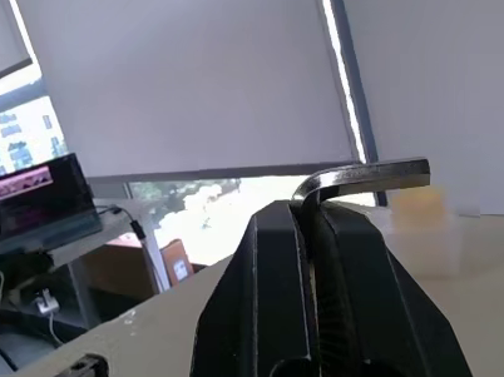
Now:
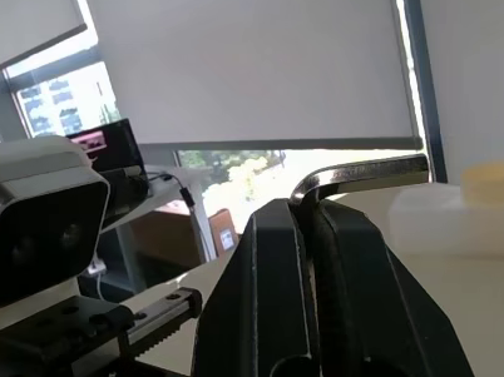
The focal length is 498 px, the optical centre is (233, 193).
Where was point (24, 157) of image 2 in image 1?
moved
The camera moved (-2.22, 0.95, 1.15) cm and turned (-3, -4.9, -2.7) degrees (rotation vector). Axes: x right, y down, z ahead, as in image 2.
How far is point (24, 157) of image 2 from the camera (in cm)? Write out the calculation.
Same point in image 1: it moved, so can't triangulate
Depth by eye ≈ 15.0 cm
